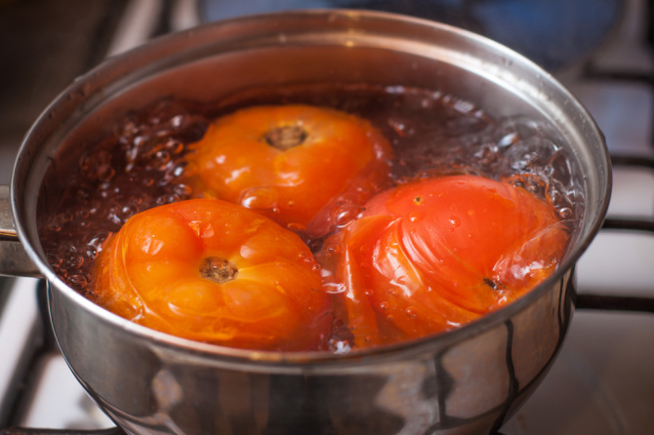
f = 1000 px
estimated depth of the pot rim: 259 millimetres
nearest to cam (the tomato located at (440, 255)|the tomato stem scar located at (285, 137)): the tomato
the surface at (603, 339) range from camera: 379 millimetres
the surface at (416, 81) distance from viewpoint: 405 millimetres
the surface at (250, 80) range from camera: 404 millimetres
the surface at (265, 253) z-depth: 325 millimetres
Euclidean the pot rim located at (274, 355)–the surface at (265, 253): 71 millimetres
